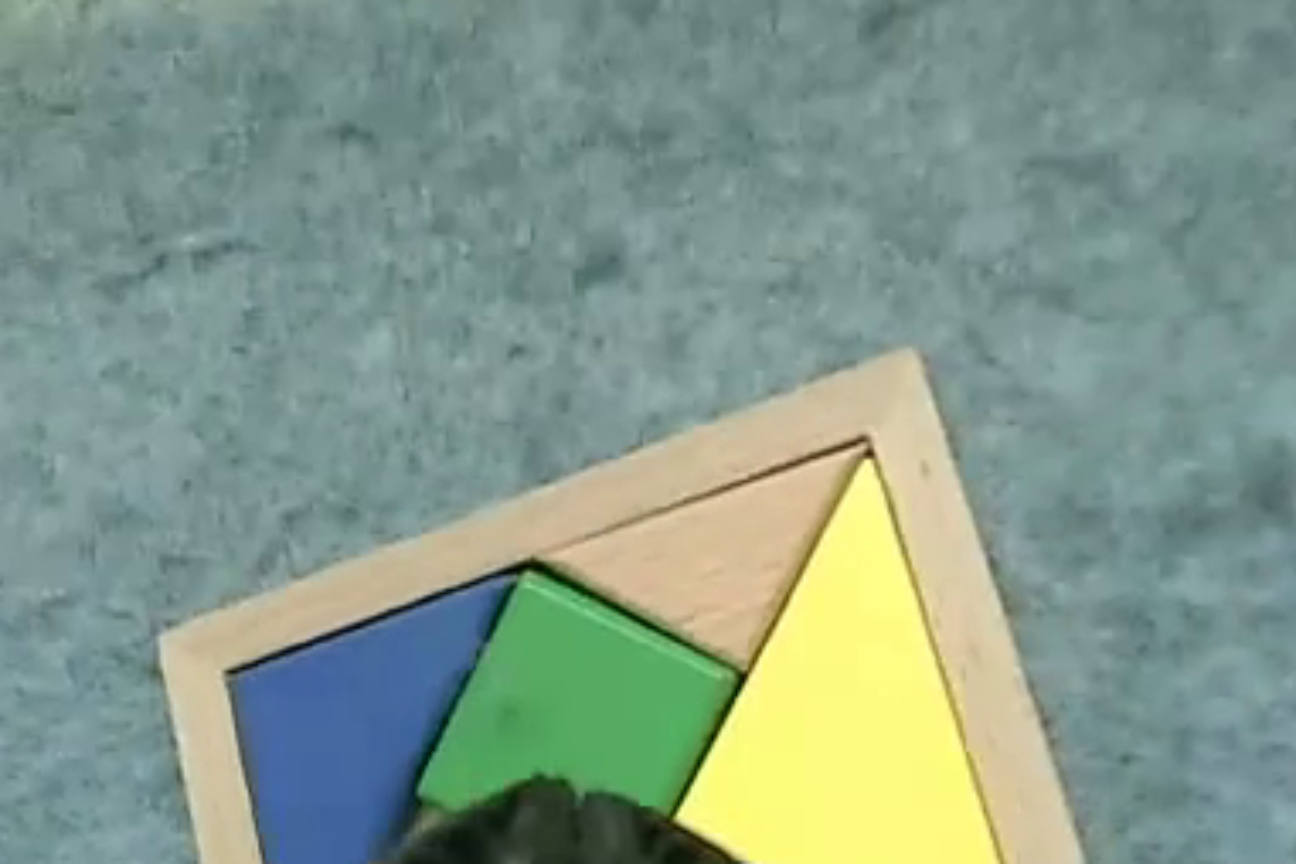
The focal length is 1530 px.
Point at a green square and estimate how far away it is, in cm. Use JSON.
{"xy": [569, 692], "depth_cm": 20.8}
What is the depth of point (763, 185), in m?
0.222
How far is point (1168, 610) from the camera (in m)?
0.196
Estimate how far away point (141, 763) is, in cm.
23.9
